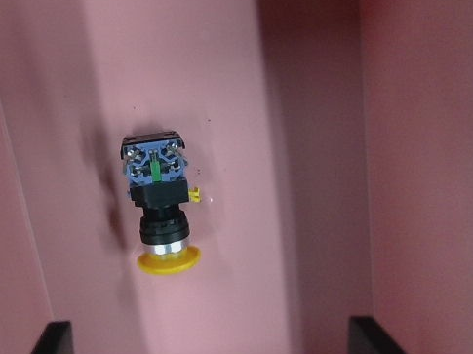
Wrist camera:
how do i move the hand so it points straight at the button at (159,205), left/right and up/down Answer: Left 21 mm and up 27 mm.
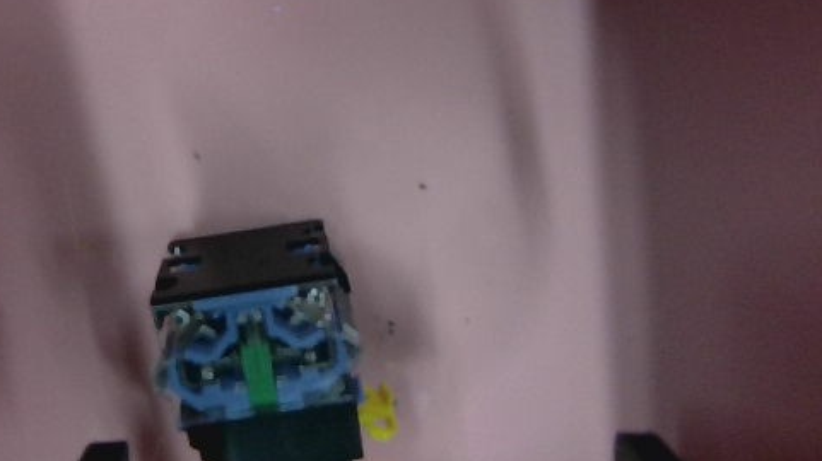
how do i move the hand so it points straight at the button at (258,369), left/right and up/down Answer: Left 20 mm and up 25 mm.
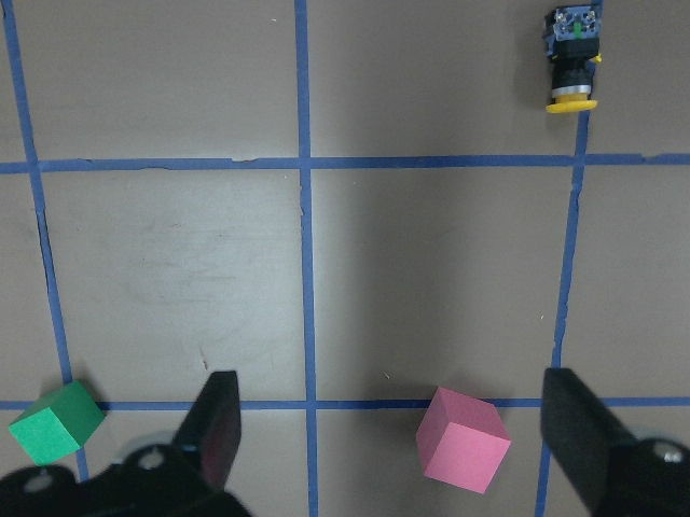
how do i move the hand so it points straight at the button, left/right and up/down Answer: Right 149 mm and up 143 mm.
